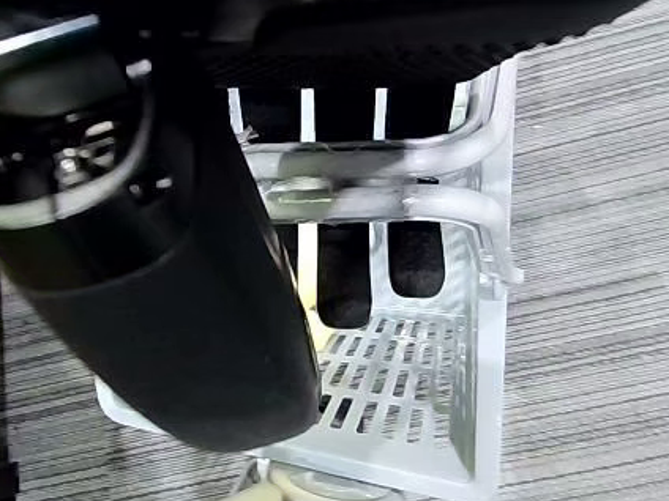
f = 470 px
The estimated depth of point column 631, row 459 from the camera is 54.7 centimetres.
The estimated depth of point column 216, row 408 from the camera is 7.7 centimetres.
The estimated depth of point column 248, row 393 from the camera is 7.7 centimetres.
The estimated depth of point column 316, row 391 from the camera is 9.4 centimetres.
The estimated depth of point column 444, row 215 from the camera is 11.0 centimetres.
